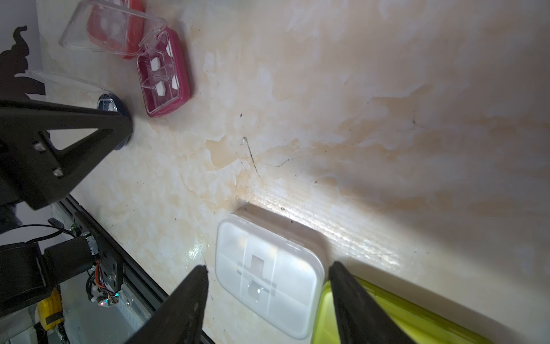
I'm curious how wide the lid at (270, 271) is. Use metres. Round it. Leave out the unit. 0.10
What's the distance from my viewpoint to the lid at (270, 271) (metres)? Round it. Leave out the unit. 0.15
